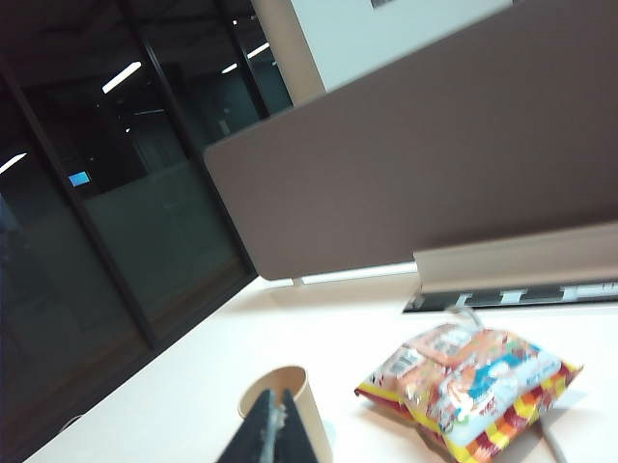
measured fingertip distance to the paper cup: 39.1 cm
